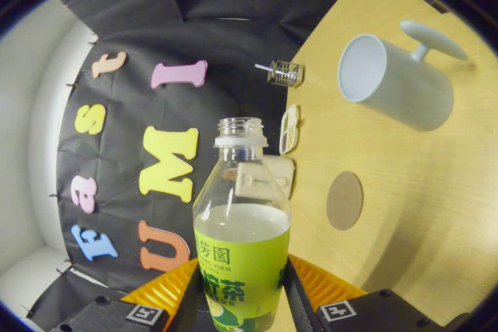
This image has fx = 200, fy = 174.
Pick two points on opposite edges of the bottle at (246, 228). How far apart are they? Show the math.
Actual size ≈ 5.7 cm
Opposite edges: (194, 228), (290, 228)
Apparent size = 290 - 194 = 96 px
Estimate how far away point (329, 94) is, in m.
0.42
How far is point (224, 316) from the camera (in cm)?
11.2
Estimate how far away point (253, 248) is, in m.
0.10
